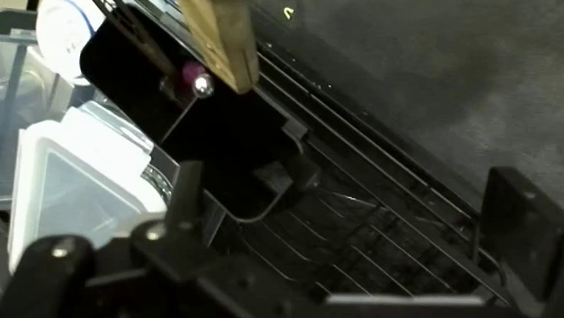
nearer the camera? the black utensil holder at [235, 152] or the black dish rack at [385, 250]
It's the black utensil holder.
If I'm looking through this camera, how far away is the spot at pixel [337, 130]?
Maybe 0.379 m.
how far apart the black dish rack at [385, 250] and the black utensil holder at [235, 152]
The distance is about 0.177 m.
Let me know the depth of the spot at pixel [307, 277].
I'd estimate 0.469 m.
How much more remote from the camera is the spot at pixel [548, 66] than the spot at pixel [292, 165]?
About 0.081 m further away.
does the spot at pixel [246, 282] sit closer to the lens than the spot at pixel [558, 86] does
True or false?
true
how far away is the spot at pixel [93, 205] from the camera in this shot
Maybe 0.376 m.
How far from the spot at pixel [93, 205] is the spot at pixel [307, 277]?
Close to 0.198 m.
